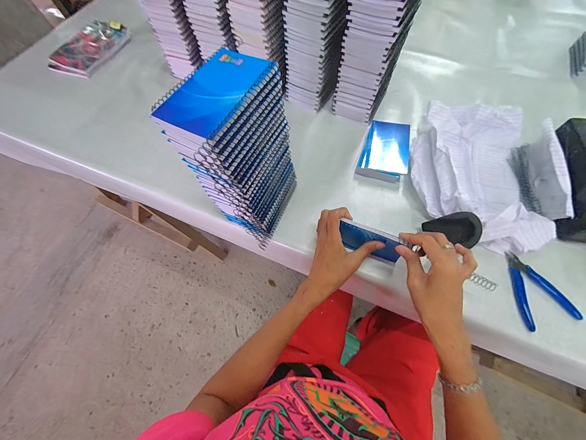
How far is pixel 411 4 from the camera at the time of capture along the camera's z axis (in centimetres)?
39.5

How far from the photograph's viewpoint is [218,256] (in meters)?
1.23

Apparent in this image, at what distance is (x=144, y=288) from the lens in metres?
1.16

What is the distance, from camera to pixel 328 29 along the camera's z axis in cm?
43.6

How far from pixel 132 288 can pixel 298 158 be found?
1.08 metres

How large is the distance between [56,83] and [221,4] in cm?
50.4

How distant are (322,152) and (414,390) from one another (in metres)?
0.51

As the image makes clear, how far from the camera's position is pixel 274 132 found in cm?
34.6

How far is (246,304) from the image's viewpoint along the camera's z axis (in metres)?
1.16

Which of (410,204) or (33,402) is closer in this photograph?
(410,204)

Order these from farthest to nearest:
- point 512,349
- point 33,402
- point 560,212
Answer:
point 33,402 > point 560,212 > point 512,349

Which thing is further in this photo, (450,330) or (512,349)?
(512,349)

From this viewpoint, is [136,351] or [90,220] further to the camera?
[90,220]

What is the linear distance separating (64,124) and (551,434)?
6.080 feet

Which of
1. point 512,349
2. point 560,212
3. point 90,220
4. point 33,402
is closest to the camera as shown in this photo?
point 512,349

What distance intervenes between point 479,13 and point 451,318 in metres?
0.89

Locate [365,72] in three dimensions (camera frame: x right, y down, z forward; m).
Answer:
(0.140, -0.285, 0.481)

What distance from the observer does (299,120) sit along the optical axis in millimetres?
573

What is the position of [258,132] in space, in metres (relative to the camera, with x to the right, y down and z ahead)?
(-0.043, -0.110, 0.309)

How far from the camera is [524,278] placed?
15.89 inches

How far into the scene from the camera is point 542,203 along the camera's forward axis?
0.46 metres

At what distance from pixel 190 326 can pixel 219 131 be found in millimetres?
1087

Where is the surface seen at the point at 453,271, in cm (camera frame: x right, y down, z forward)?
(19.8, 6.4, 30.6)
